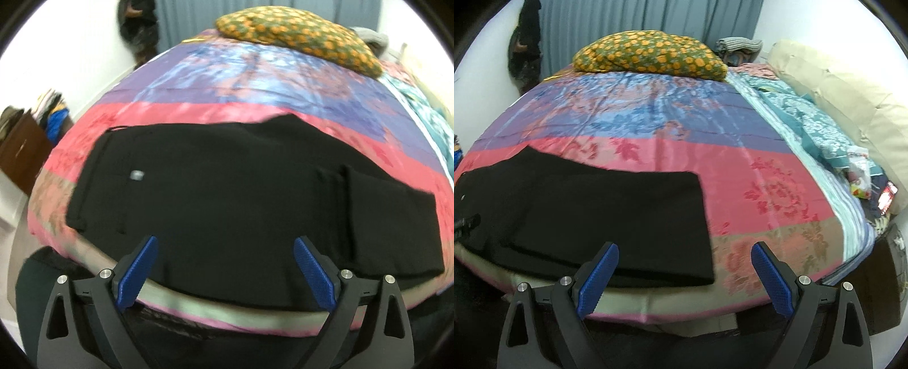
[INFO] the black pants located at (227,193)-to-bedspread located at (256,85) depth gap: 7in
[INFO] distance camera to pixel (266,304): 5in
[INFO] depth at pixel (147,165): 7in
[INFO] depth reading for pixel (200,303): 5in
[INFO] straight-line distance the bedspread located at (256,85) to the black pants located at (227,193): 12in
